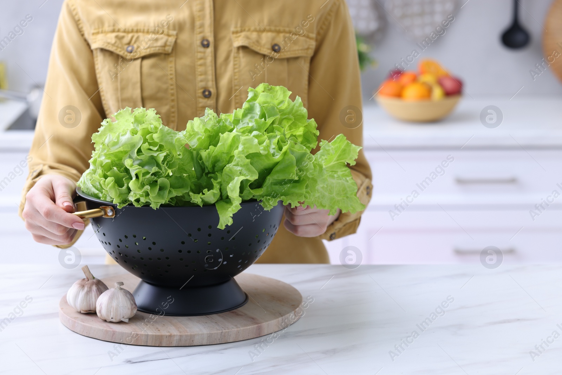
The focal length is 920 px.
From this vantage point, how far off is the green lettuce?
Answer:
97.2 centimeters.
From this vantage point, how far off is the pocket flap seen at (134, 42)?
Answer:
135.7 centimeters.
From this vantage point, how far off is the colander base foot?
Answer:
104.3 centimeters.
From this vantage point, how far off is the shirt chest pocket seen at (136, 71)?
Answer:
135.5 centimeters.
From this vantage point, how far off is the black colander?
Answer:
99.3 centimeters.
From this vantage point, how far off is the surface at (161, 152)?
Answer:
95.2 centimeters.
